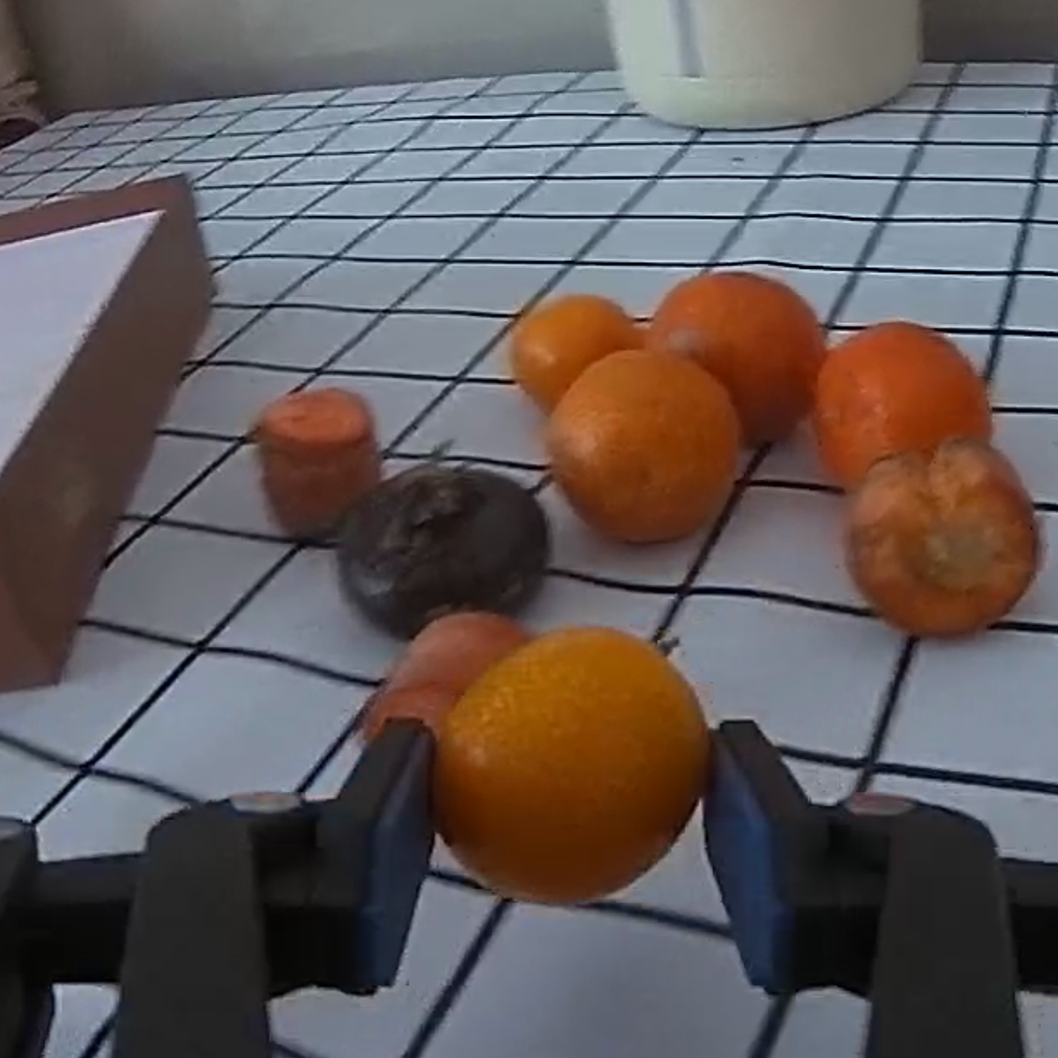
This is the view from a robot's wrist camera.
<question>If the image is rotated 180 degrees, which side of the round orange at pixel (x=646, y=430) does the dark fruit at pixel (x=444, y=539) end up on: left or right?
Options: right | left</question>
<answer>right</answer>
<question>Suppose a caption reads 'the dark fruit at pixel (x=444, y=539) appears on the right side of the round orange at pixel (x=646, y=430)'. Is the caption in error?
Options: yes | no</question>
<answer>yes</answer>
